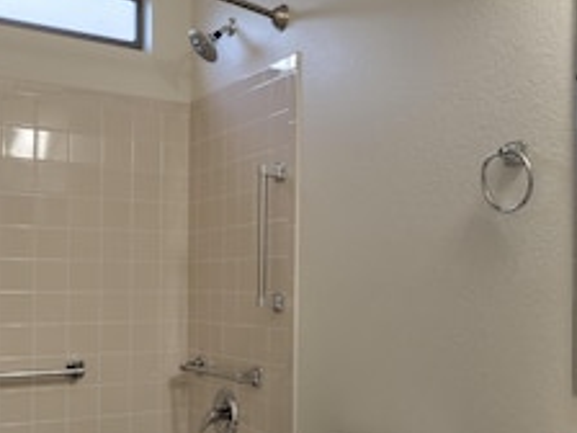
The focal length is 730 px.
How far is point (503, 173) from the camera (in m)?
1.482
